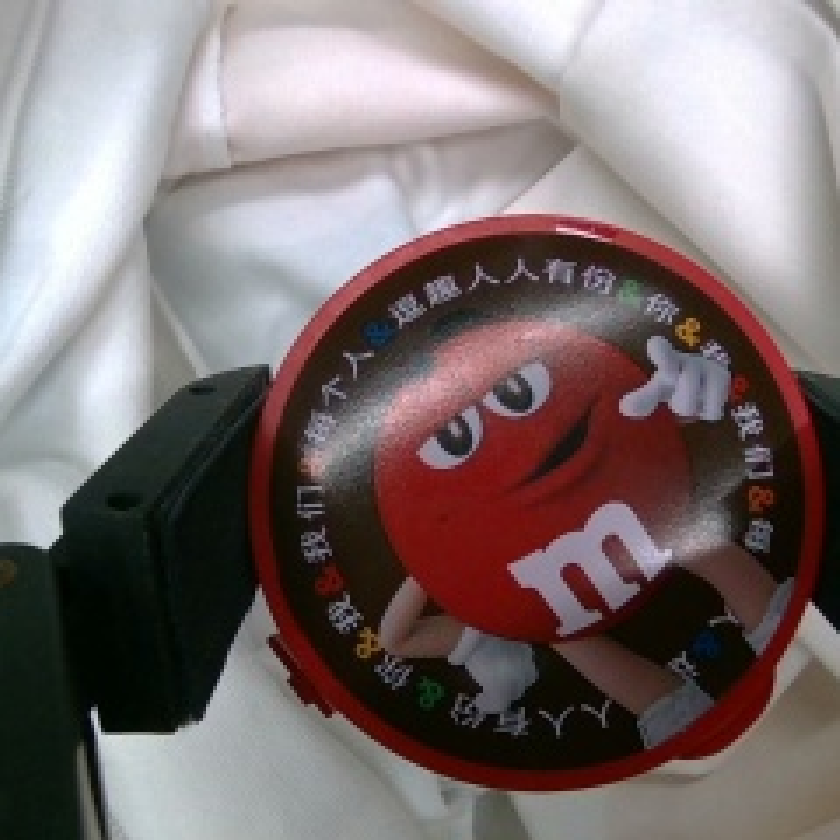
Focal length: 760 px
the cartoon lid at (533, 491) to the cloth bag at (103, 180) straight line: 13.9 centimeters
the cartoon lid at (533, 491) or the cloth bag at (103, 180) nearer camera: the cartoon lid
the cartoon lid at (533, 491)_width: 6.6 centimeters
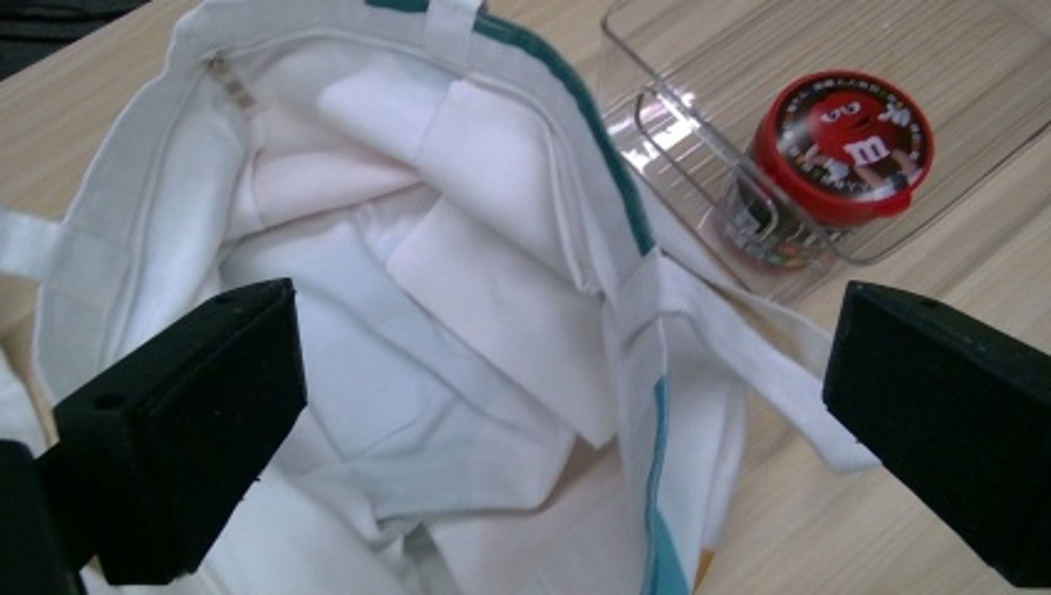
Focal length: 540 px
the cartoon lid at (844, 140) to the cloth bag at (360, 149) straight line: 22.7 centimeters
the cloth bag at (360, 149) or the cartoon lid at (844, 140) nearer camera: the cartoon lid
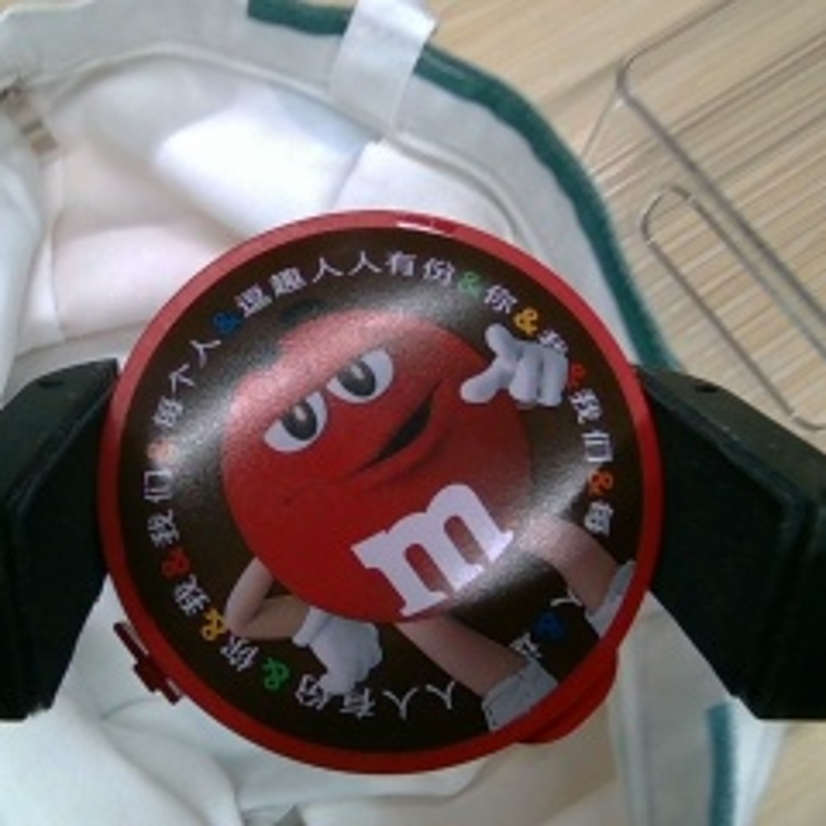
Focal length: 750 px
the cartoon lid at (383, 462) to the cloth bag at (166, 125) straight line: 20.4 centimeters
the cartoon lid at (383, 462) or the cloth bag at (166, 125) nearer camera: the cartoon lid
